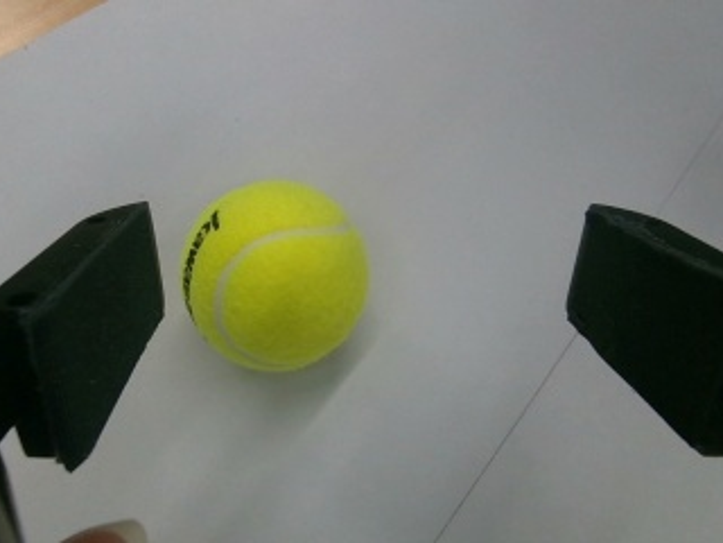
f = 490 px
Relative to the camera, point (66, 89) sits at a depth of 236 mm.
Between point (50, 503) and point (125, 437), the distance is 30 mm.
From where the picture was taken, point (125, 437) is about 174 mm away.
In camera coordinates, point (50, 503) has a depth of 161 mm.
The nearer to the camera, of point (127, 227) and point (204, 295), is point (127, 227).
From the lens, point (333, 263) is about 154 mm away.
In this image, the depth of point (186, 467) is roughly 173 mm.
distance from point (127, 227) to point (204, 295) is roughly 69 mm
